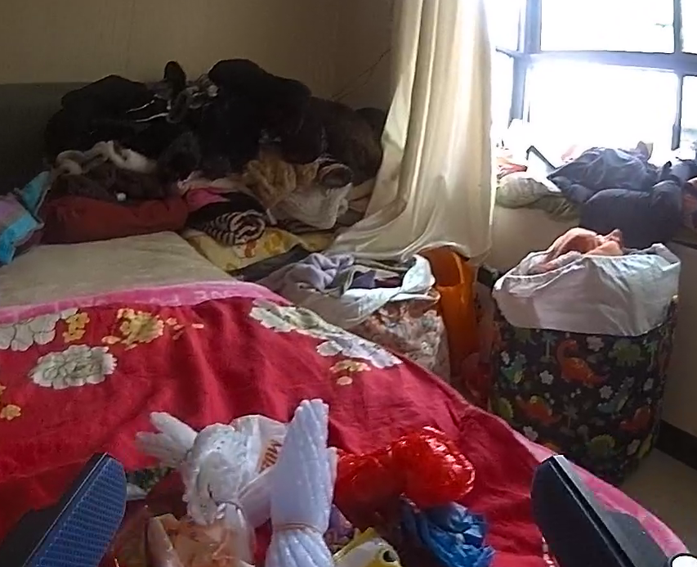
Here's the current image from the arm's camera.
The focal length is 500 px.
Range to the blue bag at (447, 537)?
about 10.9 in
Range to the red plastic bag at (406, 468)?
about 11.9 in
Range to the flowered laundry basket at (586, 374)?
about 43.0 in
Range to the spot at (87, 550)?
about 3.2 in
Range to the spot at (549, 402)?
about 46.5 in
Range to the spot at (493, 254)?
about 72.3 in
